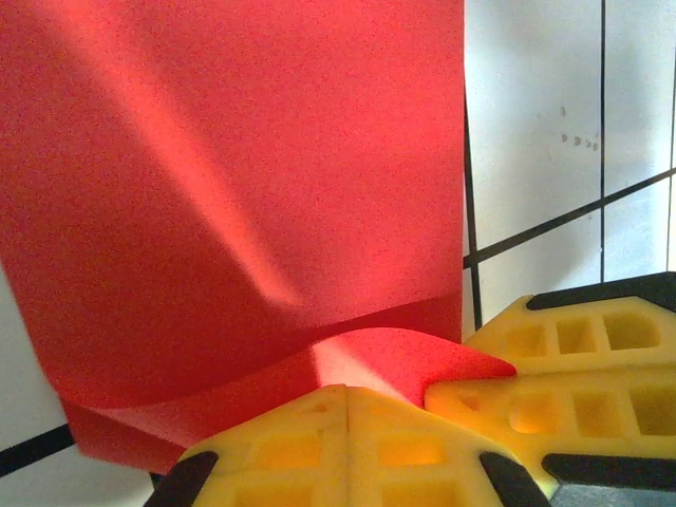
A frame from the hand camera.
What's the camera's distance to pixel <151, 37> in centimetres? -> I'd say 6.8 cm.
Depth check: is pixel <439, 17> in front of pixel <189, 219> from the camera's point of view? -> no
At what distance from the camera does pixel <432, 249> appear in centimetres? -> About 11.6 cm from the camera.
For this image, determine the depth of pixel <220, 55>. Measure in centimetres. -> 7.5 cm or so.
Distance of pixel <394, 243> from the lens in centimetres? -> Depth: 10.7 cm.
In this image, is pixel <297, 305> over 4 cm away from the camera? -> yes
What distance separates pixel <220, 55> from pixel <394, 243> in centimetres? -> Approximately 5.8 cm.
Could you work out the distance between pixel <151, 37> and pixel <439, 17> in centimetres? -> It's about 7.6 cm.
